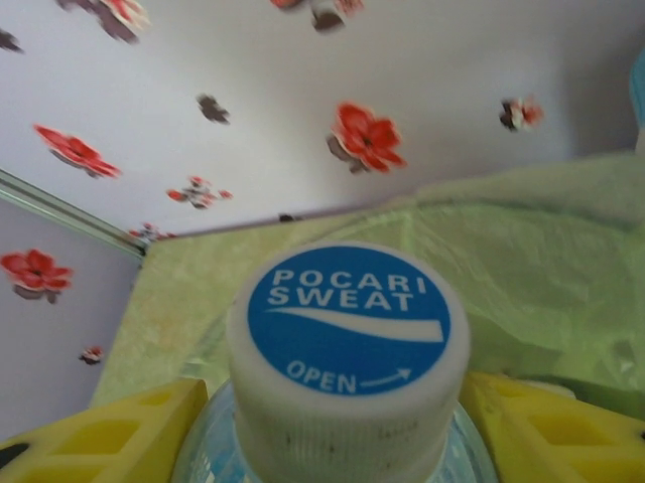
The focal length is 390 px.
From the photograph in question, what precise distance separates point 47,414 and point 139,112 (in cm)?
58.4

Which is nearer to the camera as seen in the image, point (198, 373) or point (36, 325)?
point (198, 373)

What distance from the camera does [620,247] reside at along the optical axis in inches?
4.70

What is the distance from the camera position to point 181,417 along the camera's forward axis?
0.239ft

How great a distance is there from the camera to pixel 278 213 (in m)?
0.624

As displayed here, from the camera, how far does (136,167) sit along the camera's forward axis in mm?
570

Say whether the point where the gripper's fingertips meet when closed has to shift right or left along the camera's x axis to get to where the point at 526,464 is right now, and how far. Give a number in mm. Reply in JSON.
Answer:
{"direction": "right", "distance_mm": 28}

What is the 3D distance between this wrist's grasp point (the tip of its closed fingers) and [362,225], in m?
0.097

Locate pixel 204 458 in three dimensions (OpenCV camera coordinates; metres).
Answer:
(-0.021, 0.038, 0.069)

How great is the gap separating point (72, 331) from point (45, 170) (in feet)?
1.010

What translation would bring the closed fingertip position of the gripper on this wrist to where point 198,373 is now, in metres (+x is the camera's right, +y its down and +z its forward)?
(-0.065, 0.029, 0.101)

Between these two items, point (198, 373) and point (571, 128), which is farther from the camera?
point (571, 128)

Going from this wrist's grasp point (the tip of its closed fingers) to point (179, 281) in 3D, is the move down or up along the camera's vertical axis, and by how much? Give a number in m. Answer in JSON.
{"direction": "down", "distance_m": 0.033}

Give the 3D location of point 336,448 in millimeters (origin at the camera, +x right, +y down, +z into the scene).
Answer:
(1, 28, 53)

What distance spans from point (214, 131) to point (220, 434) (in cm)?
44.5

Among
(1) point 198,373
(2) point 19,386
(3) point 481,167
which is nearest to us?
(1) point 198,373

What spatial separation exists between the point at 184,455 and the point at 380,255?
0.154ft

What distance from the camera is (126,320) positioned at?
73.1cm

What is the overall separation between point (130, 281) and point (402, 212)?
0.818m

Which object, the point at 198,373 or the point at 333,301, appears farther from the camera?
the point at 198,373

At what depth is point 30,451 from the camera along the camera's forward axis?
62mm

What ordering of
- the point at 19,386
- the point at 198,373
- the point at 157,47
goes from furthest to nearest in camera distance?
the point at 19,386, the point at 157,47, the point at 198,373

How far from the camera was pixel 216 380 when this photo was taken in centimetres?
19.6

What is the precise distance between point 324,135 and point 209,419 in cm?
40.2

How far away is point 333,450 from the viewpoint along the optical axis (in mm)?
54

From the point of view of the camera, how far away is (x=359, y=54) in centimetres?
34.3

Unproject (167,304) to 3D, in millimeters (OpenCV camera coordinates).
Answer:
(-276, 109, 685)
